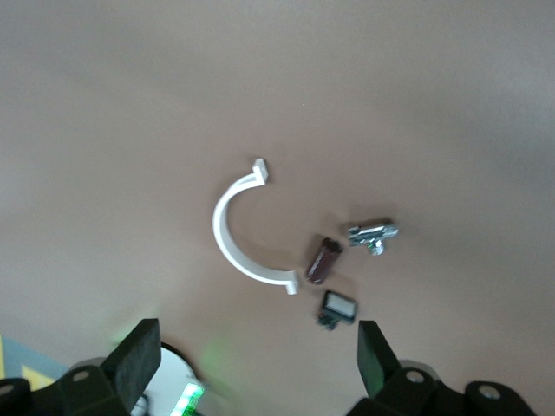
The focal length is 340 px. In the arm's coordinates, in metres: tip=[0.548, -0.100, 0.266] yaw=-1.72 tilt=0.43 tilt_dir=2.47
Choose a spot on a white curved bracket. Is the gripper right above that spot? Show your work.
White curved bracket: at (266, 275)
Going straight down, the gripper lands at: (321, 163)
Error right in the image: about -0.072 m
Error up in the image: about -0.169 m
Image right, in the arm's axes = (cos(yaw), sin(yaw)) = (cos(-1.72), sin(-1.72)) = (-0.149, -0.989)
Image up, in the arm's axes = (-sin(yaw), cos(yaw)) = (0.989, -0.149)
Move = error right * image right + error up * image up = -0.072 * (-0.149, -0.989) + (-0.169) * (0.989, -0.149) = (-0.156, 0.096) m
Goal = tip + move = (0.548, -0.100) + (-0.156, 0.096) = (0.392, -0.004) m
Distance to move = sqrt((-0.156)^2 + 0.096^2) = 0.183 m
Lined up (within 0.02 m)? 0.183 >= 0.02, so no
